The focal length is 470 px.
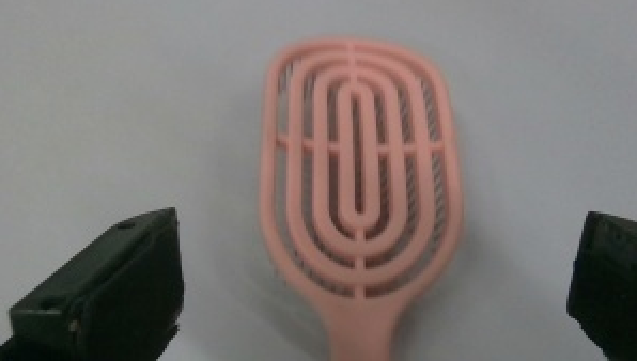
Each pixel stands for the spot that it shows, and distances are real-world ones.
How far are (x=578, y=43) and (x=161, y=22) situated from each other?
21.3 cm

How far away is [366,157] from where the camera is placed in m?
0.171

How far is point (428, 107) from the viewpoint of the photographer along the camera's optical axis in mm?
184

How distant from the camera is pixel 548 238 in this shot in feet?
0.644

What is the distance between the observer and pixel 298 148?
17.2cm

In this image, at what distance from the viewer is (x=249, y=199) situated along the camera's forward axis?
19.6cm

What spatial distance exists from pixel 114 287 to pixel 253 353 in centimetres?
11.2

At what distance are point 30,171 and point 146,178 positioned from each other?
0.047m

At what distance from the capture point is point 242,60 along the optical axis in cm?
22.7

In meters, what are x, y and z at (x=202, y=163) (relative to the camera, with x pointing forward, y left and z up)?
(0.202, 0.050, 0.007)

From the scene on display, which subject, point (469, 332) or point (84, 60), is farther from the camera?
point (84, 60)

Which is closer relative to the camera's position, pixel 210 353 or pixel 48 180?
pixel 210 353

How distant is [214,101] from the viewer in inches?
8.51

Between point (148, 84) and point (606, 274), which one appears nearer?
point (606, 274)

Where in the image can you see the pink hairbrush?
(362, 197)

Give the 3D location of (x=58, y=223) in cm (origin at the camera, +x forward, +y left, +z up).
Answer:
(18.8, 10.4, -1.7)

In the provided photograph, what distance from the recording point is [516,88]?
0.229m

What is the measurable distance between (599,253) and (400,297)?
0.082 m
